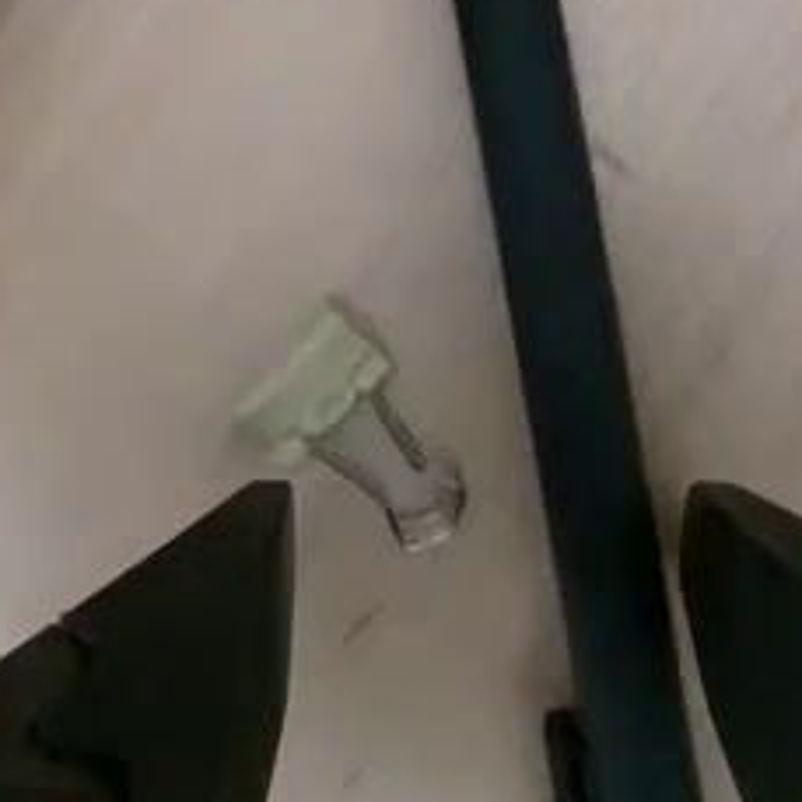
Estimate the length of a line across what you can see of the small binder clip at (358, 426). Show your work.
Real size ≈ 2.3 cm
Edges: (285, 363), (461, 517)
Apparent size = √((461 - 285)² + (517 - 363)²) = 234 px
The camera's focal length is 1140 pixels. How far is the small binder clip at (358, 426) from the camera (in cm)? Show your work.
Distance from the camera = focal length × real size / apparent size = 1140 × 2.3 / 234 = 11.2 cm
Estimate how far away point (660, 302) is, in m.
0.110
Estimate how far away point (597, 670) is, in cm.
10.7
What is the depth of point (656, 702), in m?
0.106
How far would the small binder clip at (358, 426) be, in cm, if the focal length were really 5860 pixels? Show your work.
Distance from the camera = focal length × real size / apparent size = 5860 × 2.3 / 234 = 57.6 cm
